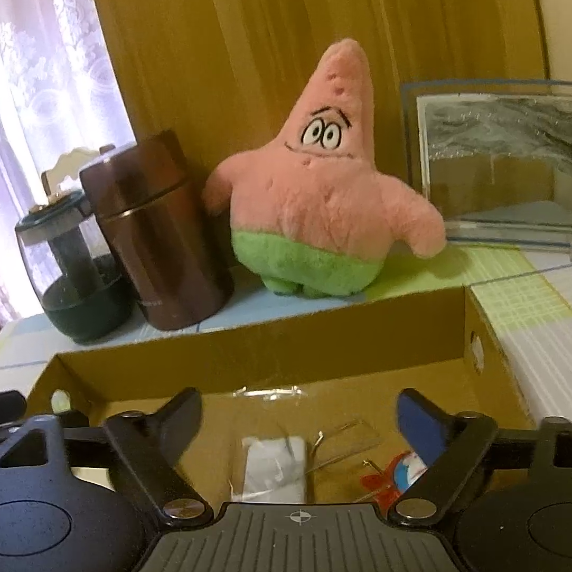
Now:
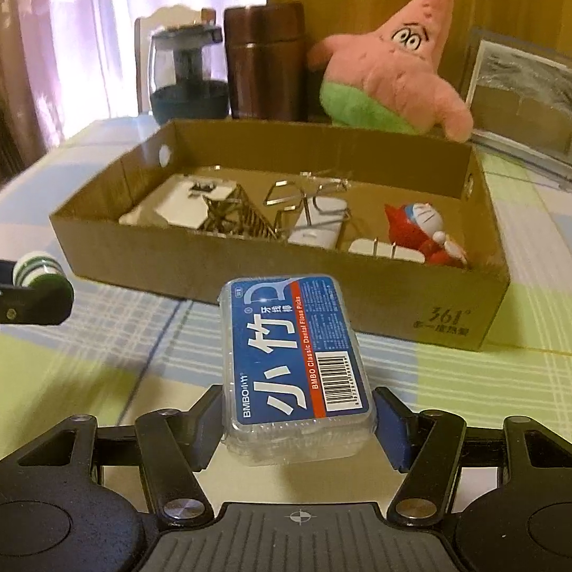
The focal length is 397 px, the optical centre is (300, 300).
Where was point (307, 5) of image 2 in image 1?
[183, 127]
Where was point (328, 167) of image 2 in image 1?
[266, 376]
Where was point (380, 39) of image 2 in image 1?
[286, 149]
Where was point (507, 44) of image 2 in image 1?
[449, 90]
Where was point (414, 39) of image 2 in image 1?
[332, 131]
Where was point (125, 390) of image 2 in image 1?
out of view
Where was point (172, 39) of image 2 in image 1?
[39, 227]
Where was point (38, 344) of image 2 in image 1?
out of view
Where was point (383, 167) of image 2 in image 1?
[343, 356]
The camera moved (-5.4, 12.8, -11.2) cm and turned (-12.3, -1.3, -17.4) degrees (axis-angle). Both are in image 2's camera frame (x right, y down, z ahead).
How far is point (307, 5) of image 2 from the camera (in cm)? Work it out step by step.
Same point in image 1: (183, 127)
Lens distortion: too large to triangulate
Depth by eye ~ 45.8 cm
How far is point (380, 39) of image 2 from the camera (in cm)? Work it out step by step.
Same point in image 1: (286, 149)
Lens distortion: too large to triangulate
Depth by eye ~ 41.4 cm
